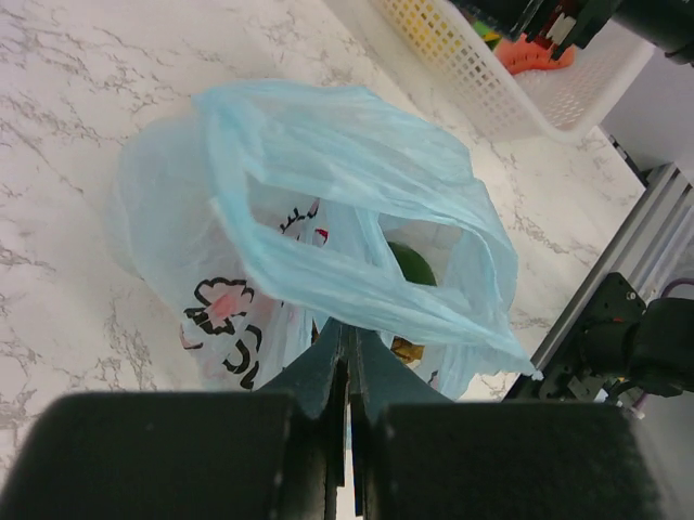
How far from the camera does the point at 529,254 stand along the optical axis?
50.0 centimetres

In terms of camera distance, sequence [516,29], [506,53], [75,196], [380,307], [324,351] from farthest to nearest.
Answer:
[506,53] → [75,196] → [516,29] → [380,307] → [324,351]

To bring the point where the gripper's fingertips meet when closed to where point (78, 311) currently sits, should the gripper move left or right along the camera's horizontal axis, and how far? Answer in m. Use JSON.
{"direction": "left", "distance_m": 0.221}

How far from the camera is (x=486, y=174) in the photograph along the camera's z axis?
0.492 metres

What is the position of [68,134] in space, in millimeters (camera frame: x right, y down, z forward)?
(-240, -107, 354)

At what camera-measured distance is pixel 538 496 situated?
2.9 cm

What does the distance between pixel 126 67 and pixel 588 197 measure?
0.540m

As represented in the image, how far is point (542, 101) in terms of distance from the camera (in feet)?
1.703

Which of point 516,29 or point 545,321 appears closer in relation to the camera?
point 516,29

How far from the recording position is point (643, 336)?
408 mm

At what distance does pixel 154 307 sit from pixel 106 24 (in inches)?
10.08

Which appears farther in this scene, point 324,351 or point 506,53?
point 506,53

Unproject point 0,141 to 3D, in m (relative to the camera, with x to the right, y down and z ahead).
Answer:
(-0.283, -0.096, 0.338)

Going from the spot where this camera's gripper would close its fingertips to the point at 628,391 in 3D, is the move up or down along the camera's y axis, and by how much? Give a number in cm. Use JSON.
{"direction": "down", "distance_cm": 14.1}

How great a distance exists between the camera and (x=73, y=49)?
0.363m

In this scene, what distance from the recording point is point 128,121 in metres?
0.371

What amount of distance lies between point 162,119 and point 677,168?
68.1 centimetres

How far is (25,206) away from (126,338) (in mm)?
132

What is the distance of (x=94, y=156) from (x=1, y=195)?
0.074 m

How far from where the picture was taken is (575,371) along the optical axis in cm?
49.0

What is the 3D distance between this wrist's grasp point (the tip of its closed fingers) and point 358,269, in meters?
0.029

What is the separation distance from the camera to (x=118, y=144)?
1.202 feet

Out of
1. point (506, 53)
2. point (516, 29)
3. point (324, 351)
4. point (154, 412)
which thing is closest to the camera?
point (154, 412)

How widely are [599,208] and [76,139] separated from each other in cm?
58.6

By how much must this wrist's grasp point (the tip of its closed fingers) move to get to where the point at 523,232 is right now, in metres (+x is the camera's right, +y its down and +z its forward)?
(0.202, -0.053, 0.351)

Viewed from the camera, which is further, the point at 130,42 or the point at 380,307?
the point at 130,42

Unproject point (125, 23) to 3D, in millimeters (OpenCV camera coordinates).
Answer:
(-206, -216, 380)
